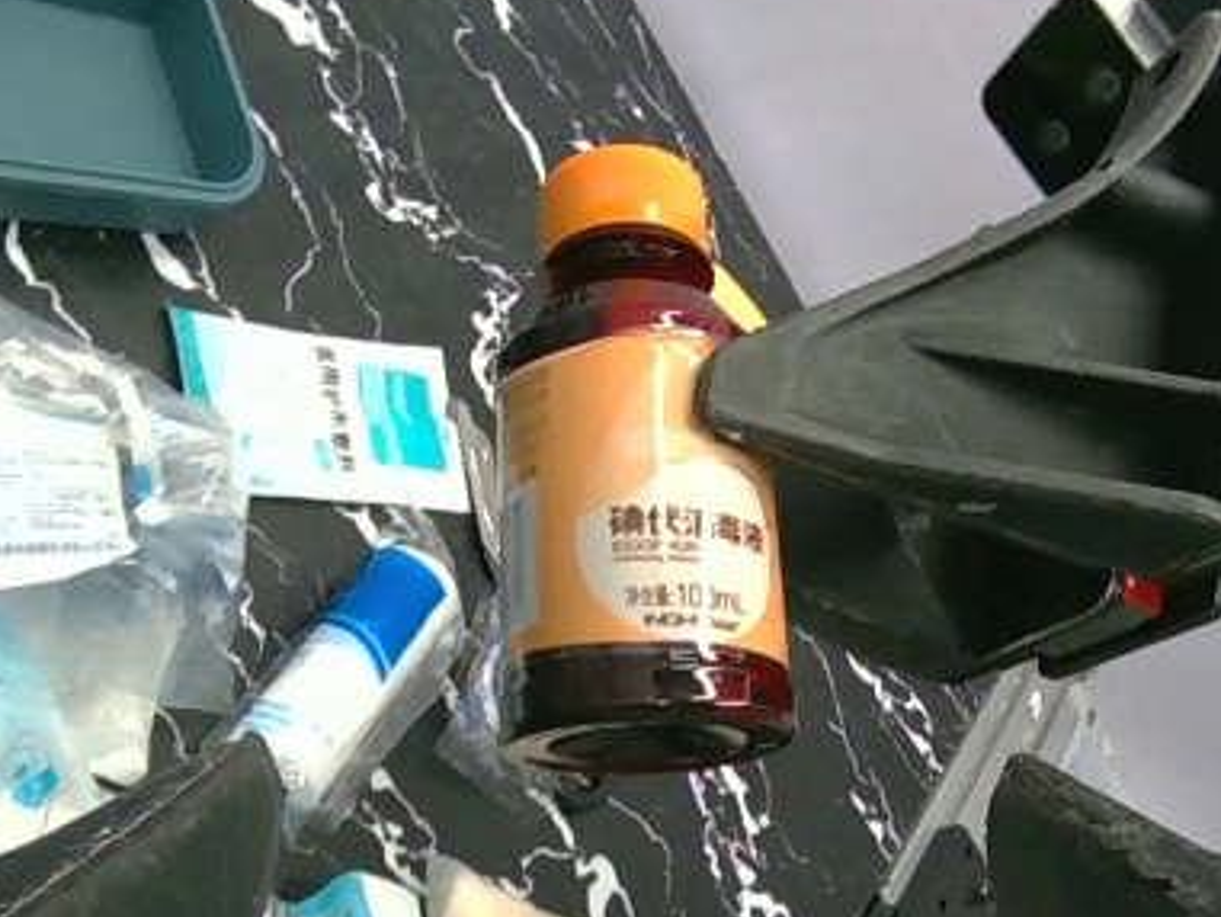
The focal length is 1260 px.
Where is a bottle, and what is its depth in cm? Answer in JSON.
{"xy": [639, 530], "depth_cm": 17.5}
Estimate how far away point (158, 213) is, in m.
0.354
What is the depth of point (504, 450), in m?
0.192
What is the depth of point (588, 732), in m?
0.175
